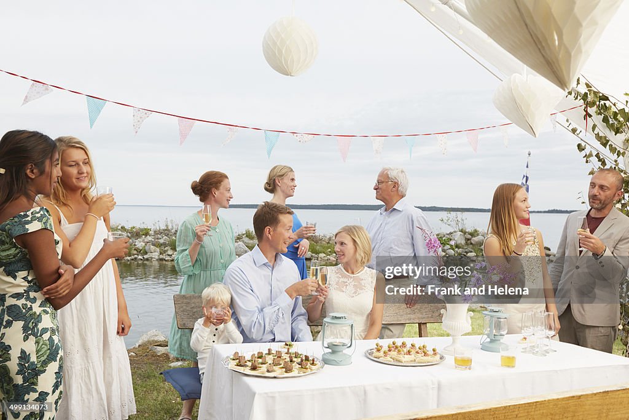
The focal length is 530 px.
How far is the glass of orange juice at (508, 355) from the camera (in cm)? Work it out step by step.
Edges: (508, 344), (508, 368)
True size: about 9.7 cm
Size in pixels = 368 - 344 = 24 px
Depth = focal length * true size / size in pixels = 530 * 9.7 / 24 = 214.2 cm
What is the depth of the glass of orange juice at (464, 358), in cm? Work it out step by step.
Edges: (462, 347), (462, 370)
True size: about 9.0 cm
Size in pixels = 370 - 347 = 23 px
Depth = focal length * true size / size in pixels = 530 * 9.0 / 23 = 207.4 cm
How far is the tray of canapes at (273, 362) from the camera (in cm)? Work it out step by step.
Edges: (224, 365), (319, 358)
True size: about 35.3 cm
Size in pixels = sqrt((319 - 224)^2 + (365 - 358)^2) = 95 px
Depth = focal length * true size / size in pixels = 530 * 35.3 / 95 = 196.9 cm
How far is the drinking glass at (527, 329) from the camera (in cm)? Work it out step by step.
Edges: (527, 312), (528, 353)
True size: about 18.9 cm
Size in pixels = sqrt((528 - 527)^2 + (353 - 312)^2) = 41 px
Depth = focal length * true size / size in pixels = 530 * 18.9 / 41 = 244.3 cm
